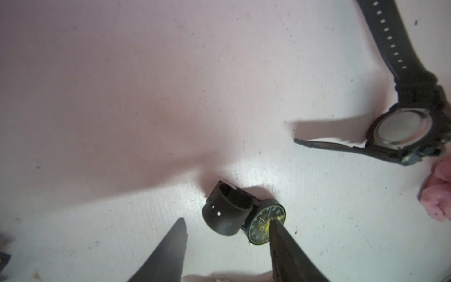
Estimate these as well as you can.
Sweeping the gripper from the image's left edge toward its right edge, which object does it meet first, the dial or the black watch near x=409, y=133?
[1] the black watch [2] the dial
2
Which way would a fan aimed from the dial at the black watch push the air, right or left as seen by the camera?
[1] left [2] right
2
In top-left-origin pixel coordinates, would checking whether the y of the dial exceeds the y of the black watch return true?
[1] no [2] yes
2
